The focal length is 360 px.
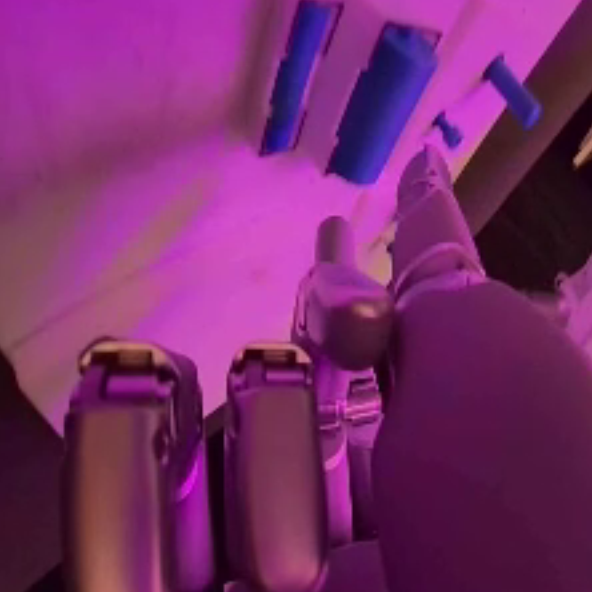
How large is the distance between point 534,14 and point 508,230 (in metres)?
1.421

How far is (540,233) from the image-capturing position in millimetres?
1455

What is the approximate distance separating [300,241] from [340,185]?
0.132 feet

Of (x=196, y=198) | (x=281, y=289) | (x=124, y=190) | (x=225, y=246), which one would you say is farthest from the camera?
(x=281, y=289)

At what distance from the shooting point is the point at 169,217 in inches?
5.99

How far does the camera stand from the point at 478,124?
0.271 meters

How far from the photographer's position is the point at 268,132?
13.5cm

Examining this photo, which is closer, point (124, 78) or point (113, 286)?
point (124, 78)

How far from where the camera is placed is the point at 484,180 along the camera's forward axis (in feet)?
1.499

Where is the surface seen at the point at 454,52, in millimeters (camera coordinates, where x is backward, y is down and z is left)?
(-174, -114, -83)

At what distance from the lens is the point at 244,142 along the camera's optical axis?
0.487ft

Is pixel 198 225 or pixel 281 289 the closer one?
pixel 198 225

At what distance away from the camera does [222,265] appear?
204mm

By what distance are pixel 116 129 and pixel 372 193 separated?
0.181 meters

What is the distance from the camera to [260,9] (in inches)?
4.21

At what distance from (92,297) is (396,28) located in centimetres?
14.9

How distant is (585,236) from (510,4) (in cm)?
208.7

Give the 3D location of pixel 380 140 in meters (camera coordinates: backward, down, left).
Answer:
(-0.144, -0.053, -0.033)

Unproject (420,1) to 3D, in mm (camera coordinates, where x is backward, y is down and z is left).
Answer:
(-136, -108, -48)

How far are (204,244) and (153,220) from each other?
0.036m

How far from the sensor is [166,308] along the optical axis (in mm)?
194

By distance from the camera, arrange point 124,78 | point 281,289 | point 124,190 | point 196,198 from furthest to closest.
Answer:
point 281,289 → point 196,198 → point 124,190 → point 124,78

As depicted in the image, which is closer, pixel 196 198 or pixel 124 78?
pixel 124 78
